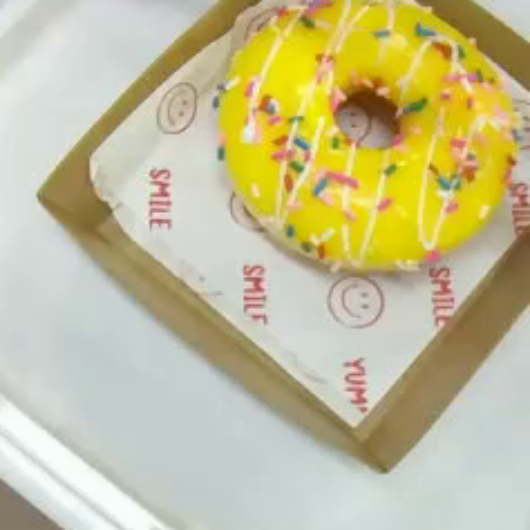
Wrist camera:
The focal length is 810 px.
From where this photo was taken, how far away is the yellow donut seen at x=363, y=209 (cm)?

around 23 centimeters

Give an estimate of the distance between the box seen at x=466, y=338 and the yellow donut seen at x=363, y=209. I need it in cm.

around 5 centimeters

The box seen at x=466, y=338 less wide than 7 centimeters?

no

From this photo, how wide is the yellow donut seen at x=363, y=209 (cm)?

around 9 centimeters

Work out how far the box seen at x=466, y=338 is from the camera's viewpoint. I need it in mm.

around 251 millimeters

